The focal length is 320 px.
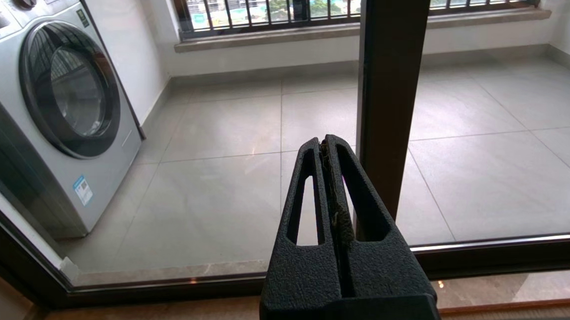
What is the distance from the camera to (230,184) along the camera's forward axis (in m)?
1.394

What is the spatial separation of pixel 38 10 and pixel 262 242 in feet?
3.412

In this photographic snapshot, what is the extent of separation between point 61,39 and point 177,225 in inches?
29.53

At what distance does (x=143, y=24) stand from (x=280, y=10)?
79.4 centimetres

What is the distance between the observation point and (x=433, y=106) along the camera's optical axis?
66.08 inches

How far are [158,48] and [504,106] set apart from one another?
1934mm

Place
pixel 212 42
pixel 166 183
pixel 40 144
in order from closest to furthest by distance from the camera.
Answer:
1. pixel 40 144
2. pixel 166 183
3. pixel 212 42

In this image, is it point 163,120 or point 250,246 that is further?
point 163,120

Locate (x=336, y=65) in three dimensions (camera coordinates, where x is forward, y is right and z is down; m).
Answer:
(2.007, 0.318, -0.590)

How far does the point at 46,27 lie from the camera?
3.363ft

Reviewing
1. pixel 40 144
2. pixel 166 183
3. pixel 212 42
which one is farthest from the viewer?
pixel 212 42

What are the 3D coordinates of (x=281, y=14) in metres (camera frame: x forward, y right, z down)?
(1.985, -0.025, -0.904)

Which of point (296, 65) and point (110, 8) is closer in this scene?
point (110, 8)

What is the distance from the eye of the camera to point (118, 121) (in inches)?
53.53

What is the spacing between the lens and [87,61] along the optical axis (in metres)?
1.212

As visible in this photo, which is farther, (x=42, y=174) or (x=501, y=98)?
(x=501, y=98)

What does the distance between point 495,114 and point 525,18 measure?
81.0 centimetres

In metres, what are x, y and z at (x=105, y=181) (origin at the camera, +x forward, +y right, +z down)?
(1.276, -0.699, 0.086)

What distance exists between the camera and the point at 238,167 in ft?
4.788

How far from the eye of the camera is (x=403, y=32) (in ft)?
1.541

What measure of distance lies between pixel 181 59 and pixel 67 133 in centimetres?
108.8

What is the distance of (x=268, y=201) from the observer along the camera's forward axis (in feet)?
4.357

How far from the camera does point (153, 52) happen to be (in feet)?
5.961
